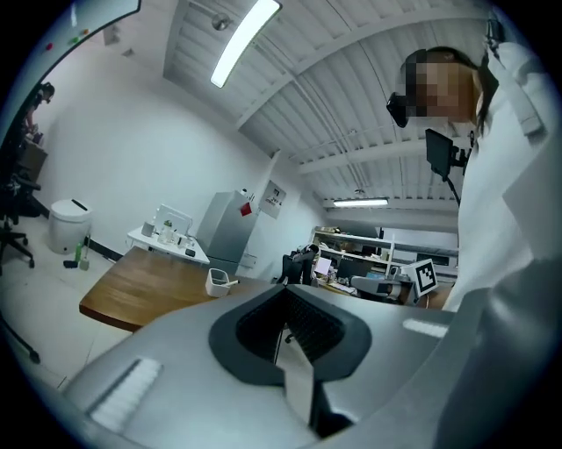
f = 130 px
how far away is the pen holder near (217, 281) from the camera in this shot 570 mm
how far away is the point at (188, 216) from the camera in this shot 1067 mm
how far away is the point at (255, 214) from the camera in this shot 1855 mm
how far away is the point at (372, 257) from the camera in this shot 2410 mm
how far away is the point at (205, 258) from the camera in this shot 957 mm
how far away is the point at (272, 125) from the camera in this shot 2081 mm
